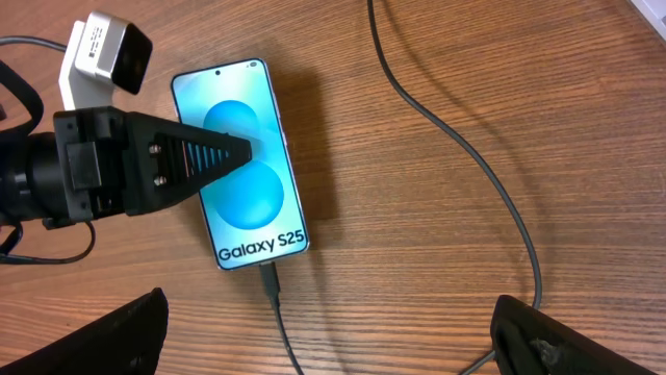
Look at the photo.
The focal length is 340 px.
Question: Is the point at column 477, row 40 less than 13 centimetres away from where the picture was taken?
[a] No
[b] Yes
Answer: a

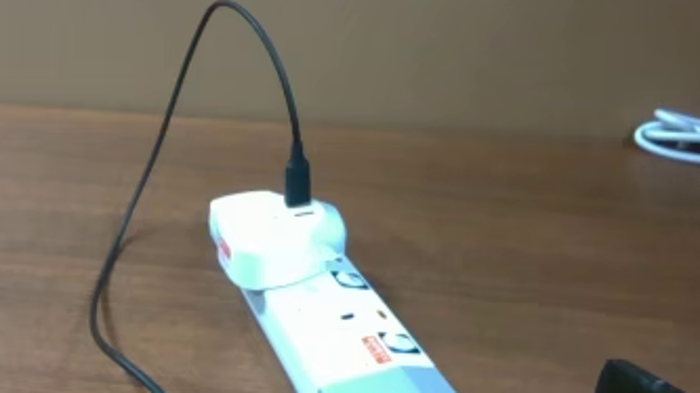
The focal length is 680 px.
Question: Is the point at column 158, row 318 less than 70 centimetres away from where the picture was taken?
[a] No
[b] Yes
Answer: b

